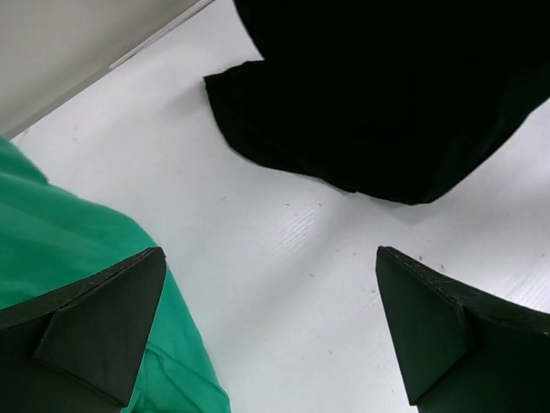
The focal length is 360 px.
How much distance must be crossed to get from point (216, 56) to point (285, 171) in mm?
214

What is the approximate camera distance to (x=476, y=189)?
1.452ft

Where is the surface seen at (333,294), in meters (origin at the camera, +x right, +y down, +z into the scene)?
(0.068, 0.103, 0.413)

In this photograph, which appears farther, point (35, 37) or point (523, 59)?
point (35, 37)

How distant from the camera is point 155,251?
14.4cm

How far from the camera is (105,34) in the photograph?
0.53m

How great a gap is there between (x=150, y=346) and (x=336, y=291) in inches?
8.57

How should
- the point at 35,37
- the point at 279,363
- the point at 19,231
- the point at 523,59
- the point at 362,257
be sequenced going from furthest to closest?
the point at 35,37, the point at 362,257, the point at 279,363, the point at 19,231, the point at 523,59

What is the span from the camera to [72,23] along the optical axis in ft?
1.58

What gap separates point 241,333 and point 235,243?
0.11m

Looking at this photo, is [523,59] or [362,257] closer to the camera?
[523,59]

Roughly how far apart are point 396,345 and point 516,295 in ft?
1.21

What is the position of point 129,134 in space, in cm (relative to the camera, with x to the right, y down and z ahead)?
(-20.2, -10.0, 49.9)

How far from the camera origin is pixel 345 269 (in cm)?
42.1

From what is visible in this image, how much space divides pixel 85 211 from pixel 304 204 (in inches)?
9.64

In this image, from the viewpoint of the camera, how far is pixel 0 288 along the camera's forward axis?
0.30 meters

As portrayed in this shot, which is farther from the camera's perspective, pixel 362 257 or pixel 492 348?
pixel 362 257

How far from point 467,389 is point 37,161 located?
570 millimetres

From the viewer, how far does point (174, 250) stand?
44.0cm

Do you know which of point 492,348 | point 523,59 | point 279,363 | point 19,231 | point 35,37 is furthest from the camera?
point 35,37

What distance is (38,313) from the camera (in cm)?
8.1

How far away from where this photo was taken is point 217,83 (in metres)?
0.50

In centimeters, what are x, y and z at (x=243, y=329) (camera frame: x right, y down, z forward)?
(-3.7, 14.2, 40.5)
